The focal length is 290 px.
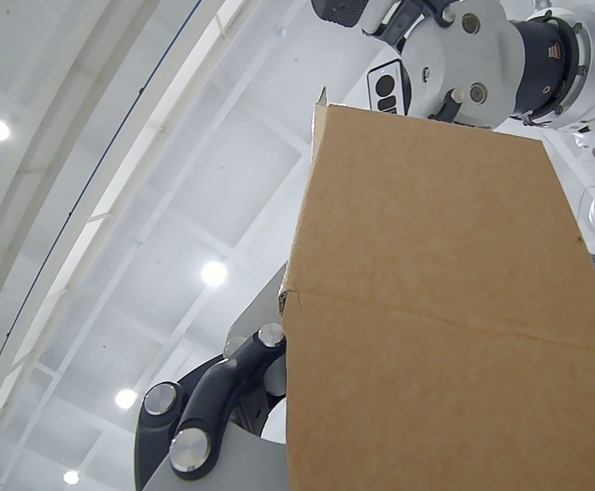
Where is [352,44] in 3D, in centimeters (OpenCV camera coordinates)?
(49.8, -192.1, 277.9)

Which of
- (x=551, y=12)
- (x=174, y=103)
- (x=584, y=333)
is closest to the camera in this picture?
(x=584, y=333)

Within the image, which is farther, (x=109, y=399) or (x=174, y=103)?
(x=109, y=399)

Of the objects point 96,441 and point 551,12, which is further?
point 96,441

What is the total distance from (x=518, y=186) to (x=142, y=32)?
3202 millimetres

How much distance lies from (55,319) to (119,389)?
113.5cm

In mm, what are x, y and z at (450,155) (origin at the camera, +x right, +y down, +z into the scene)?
(49, -29, 94)

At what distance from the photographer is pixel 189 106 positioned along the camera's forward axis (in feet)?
8.761

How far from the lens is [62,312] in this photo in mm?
3005

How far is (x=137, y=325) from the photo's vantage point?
326.7cm

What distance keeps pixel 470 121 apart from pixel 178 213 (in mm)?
3150

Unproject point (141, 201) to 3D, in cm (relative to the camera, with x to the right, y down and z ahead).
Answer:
(-156.7, -41.8, 295.3)

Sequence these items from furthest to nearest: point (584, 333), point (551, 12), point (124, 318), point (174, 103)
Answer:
point (124, 318), point (174, 103), point (551, 12), point (584, 333)

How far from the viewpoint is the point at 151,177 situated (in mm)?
2894

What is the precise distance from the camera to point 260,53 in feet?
8.961

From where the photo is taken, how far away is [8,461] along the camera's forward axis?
144.27 inches

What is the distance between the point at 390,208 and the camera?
3.26 inches

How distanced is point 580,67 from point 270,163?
2.954 metres

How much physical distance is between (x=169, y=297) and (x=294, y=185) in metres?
1.797

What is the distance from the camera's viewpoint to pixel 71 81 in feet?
7.471

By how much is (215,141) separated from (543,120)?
302.0cm

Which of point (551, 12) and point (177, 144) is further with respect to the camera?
point (177, 144)

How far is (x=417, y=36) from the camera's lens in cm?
16.7
